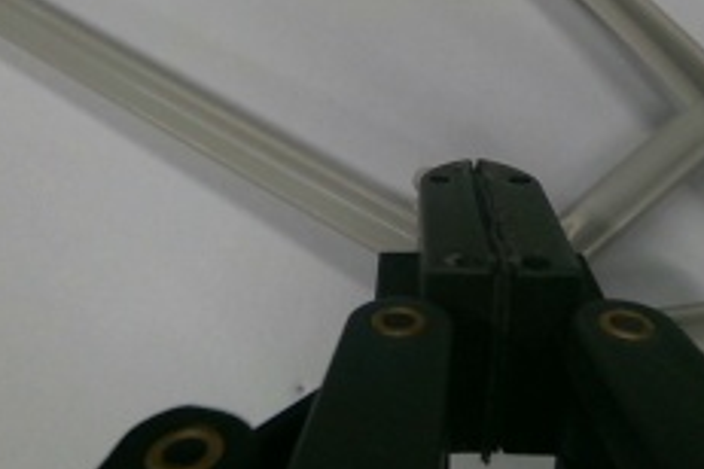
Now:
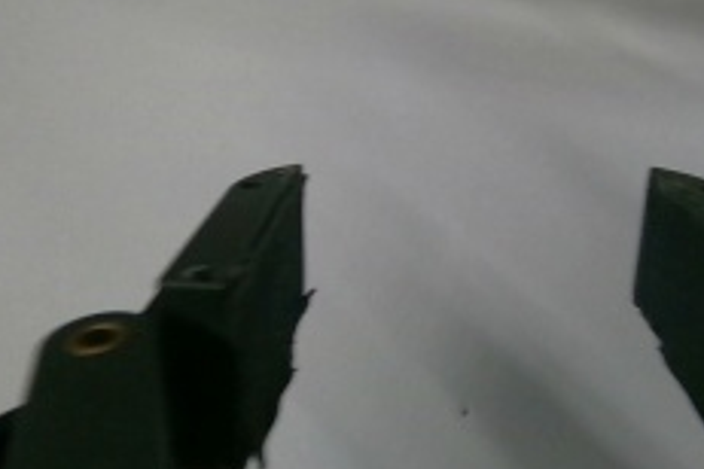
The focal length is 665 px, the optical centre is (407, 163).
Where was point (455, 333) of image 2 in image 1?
[291, 313]
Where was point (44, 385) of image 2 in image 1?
on the gripper
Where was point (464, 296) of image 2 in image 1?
[301, 273]
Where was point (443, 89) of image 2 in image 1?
[279, 42]
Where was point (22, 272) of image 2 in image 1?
out of view
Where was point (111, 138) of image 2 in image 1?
out of view
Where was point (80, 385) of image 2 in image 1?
on the gripper
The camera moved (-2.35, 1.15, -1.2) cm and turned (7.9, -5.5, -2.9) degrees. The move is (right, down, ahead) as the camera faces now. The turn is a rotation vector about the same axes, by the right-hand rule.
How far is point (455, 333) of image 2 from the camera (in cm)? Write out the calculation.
Same point in image 1: (291, 313)
Lens distortion: small
With the camera's turn undone = (291, 313) rotated by (-7.9, 5.5, 2.9) degrees = (343, 406)
Disparity in x = 343 − 455 = -112 px
Pixels from centre = 343 − 407 = -64 px
Depth = (focal length × move right − pixels from centre × move ahead) ÷ disparity = (665 × (-2.35) − (-64) × (-1.2)) ÷ (-112) = (-1562.75 − 76.8) ÷ (-112) = -1639.55 ÷ (-112) = 14.6 cm
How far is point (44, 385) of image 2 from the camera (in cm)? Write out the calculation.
Same point in image 1: it moves with the camera, so can't triangulate
Estimated depth ≈ 5.9 cm
